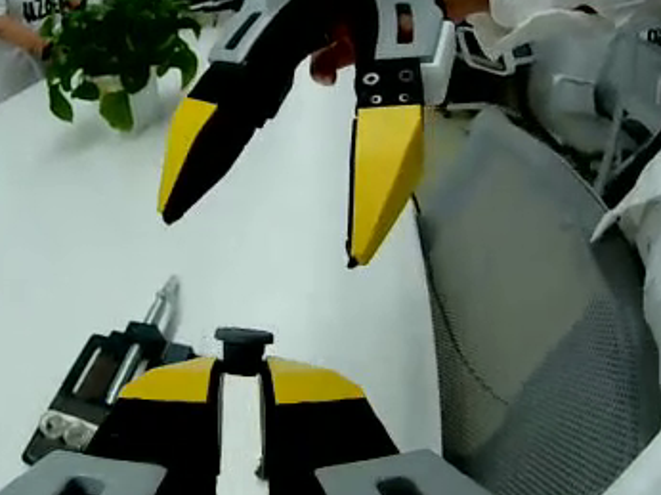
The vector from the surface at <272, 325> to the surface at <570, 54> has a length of 224.4cm.
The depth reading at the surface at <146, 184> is 56.7cm.
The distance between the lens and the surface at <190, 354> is 32.6cm.
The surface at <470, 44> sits 219.5cm from the camera.
